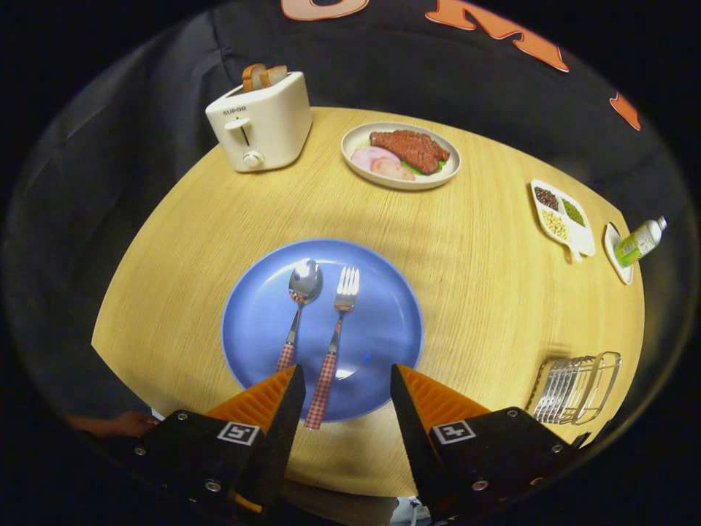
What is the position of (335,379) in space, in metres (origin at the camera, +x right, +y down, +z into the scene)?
(-0.015, 0.131, 0.210)

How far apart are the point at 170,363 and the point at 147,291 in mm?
136

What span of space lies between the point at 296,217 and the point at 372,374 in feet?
0.803

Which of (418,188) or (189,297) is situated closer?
(189,297)

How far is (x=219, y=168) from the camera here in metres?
0.396

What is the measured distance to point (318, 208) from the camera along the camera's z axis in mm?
326

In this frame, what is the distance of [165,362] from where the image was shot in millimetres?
218

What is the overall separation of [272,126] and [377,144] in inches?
7.45

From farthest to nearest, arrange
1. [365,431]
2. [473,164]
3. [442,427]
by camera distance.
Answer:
[473,164] → [365,431] → [442,427]

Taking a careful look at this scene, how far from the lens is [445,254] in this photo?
11.12 inches

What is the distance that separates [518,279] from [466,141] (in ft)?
1.247

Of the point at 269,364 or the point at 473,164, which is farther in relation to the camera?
the point at 473,164

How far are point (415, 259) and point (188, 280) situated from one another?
0.990 ft

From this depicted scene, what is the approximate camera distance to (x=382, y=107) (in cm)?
55.3

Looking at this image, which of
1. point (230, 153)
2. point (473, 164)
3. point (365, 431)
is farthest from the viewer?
point (473, 164)

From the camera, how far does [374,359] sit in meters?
0.217

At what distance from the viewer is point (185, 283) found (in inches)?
10.74

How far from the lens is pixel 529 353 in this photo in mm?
210

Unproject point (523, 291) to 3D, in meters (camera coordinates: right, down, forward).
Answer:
(0.227, 0.039, 0.252)

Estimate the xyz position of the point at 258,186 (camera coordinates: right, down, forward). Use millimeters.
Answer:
(-150, -146, 357)

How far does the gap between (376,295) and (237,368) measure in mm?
172

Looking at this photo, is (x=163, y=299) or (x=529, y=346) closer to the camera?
(x=529, y=346)

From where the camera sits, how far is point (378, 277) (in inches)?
10.16
